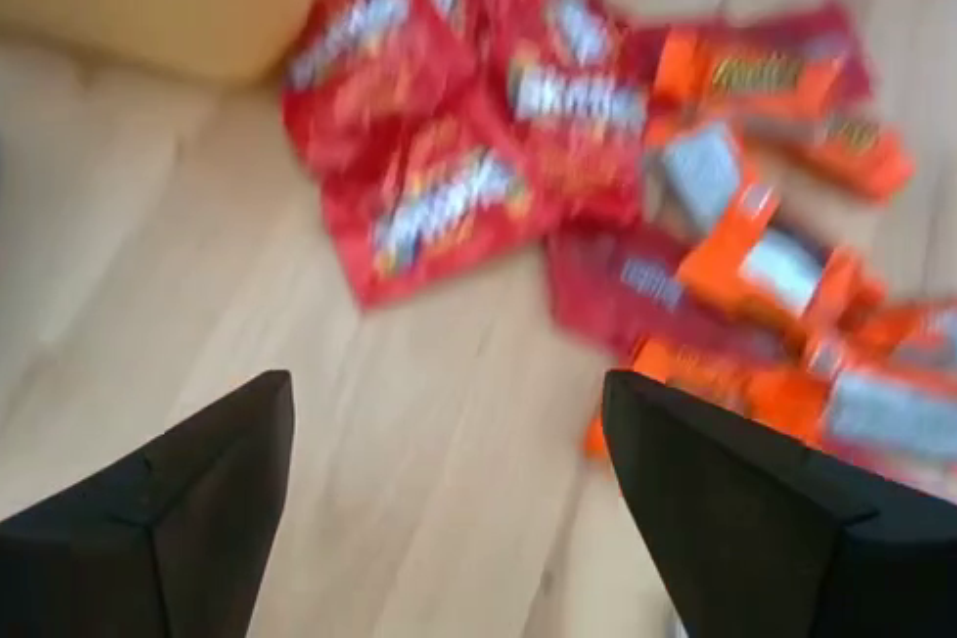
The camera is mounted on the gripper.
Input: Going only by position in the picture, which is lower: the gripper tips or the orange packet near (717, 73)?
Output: the gripper tips
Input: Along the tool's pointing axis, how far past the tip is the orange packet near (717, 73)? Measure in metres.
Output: 0.195 m
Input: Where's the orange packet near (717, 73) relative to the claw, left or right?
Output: right
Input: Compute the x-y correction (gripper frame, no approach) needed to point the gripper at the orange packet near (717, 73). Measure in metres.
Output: right: 0.132 m, then up: 0.051 m
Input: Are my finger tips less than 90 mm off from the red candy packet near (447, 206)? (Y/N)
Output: N
